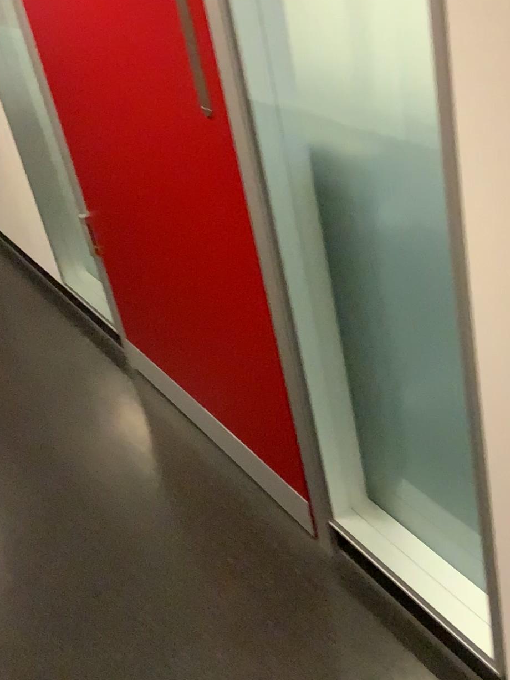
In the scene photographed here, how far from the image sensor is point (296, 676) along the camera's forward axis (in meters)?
1.59

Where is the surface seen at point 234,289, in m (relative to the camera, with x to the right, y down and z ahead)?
(-0.04, -0.10, 1.67)

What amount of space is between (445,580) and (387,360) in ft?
1.29

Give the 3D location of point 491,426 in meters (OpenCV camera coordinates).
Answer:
(0.30, 0.11, 1.13)

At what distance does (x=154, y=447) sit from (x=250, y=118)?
1106mm

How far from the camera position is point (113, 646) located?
1723 millimetres

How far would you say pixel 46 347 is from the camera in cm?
279

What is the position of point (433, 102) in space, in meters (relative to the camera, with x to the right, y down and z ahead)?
(0.20, -0.26, 0.95)

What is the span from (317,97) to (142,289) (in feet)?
3.16

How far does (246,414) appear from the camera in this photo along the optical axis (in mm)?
1896

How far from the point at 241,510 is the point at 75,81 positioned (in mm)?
1022

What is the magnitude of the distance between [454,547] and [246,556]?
0.48 metres

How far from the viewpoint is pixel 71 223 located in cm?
266

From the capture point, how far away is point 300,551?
6.02 ft

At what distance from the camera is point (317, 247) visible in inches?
58.8

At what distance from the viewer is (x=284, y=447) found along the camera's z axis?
182 centimetres

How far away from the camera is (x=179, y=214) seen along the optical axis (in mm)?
1752
